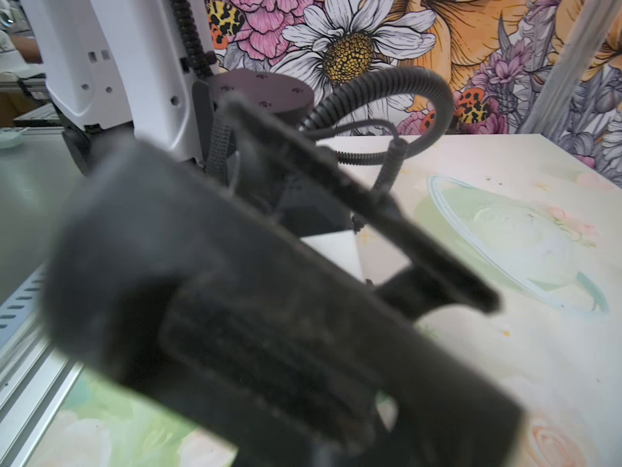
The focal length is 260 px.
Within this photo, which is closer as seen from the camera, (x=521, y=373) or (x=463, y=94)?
(x=521, y=373)

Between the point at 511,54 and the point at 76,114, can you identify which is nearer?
the point at 76,114

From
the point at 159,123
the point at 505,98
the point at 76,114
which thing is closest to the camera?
the point at 159,123

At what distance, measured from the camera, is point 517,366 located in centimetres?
22.0

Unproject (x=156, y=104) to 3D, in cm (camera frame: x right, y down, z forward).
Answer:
(-10.4, -8.1, 18.2)

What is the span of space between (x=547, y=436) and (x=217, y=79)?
1.085 feet

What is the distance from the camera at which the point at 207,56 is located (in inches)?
7.13

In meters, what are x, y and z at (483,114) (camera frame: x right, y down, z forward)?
(0.387, -0.247, 0.588)

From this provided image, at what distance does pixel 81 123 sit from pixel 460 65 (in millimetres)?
631

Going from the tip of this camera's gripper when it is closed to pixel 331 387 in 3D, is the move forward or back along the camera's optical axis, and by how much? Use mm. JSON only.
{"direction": "back", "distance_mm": 49}

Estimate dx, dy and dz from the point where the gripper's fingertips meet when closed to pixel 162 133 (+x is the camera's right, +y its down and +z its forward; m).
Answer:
(-0.107, -0.120, 0.097)

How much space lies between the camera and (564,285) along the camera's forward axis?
0.282 m

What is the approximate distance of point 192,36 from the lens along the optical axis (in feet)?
0.570

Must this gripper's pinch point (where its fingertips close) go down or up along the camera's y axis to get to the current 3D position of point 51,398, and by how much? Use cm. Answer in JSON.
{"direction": "down", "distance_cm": 7.4}

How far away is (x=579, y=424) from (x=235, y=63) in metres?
0.675

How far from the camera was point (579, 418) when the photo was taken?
0.190 meters

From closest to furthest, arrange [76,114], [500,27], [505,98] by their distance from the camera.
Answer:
1. [76,114]
2. [500,27]
3. [505,98]

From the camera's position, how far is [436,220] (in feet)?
1.209

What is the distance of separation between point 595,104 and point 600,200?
0.725 ft

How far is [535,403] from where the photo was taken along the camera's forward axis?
198 millimetres

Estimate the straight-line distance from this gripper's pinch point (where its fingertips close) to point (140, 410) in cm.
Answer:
19.6

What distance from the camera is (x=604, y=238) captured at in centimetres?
33.4

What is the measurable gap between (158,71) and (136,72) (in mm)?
17

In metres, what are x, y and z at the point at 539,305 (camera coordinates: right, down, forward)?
(0.237, 0.070, 0.263)

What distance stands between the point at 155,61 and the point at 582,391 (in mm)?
389

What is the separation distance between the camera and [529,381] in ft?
0.690

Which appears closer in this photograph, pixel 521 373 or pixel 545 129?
pixel 521 373
